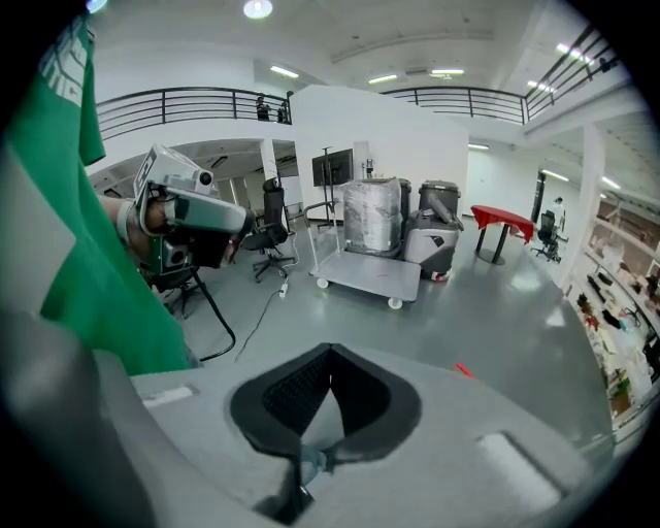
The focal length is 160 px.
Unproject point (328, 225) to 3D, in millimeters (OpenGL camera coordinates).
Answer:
(-65, 1114, -3758)

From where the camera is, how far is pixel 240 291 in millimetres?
1778

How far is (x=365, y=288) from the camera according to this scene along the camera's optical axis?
4.459 feet

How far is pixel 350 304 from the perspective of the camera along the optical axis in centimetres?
145.1

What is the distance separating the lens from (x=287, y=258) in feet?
7.353

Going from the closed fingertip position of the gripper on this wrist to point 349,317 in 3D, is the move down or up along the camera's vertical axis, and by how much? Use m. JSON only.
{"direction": "down", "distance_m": 0.359}

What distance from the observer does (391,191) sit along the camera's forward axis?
5.075 feet

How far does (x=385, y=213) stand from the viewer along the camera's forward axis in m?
1.660

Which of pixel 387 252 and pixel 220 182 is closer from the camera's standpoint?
pixel 387 252

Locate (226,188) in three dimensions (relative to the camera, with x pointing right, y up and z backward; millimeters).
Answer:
(-4485, 3518, -5460)

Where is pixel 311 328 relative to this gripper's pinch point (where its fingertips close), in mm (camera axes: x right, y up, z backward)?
(-153, -436, -1141)

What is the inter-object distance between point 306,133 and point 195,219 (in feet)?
15.127

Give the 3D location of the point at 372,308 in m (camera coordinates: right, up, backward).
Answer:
(0.384, -0.356, -1.377)

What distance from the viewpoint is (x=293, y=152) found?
514.1cm

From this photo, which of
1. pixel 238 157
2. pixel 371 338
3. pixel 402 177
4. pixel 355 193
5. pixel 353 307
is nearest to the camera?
pixel 371 338

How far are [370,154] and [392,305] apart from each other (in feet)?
9.816

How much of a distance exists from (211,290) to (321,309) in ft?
5.359

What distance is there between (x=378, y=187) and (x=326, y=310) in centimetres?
141.1

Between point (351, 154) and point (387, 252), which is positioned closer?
point (387, 252)

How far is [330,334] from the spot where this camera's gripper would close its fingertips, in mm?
1170

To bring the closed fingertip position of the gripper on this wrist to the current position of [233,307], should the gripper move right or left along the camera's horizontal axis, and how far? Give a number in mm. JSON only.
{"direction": "left", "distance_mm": 1067}

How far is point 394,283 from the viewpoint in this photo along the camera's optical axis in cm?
136.9

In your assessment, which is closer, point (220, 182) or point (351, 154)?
point (351, 154)

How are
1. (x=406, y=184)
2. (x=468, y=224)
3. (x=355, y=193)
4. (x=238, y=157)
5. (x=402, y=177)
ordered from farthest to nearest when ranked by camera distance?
(x=238, y=157)
(x=468, y=224)
(x=402, y=177)
(x=406, y=184)
(x=355, y=193)

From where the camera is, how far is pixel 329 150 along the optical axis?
3105mm

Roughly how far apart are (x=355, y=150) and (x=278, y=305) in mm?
2893

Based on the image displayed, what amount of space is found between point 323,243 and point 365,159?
6.768ft
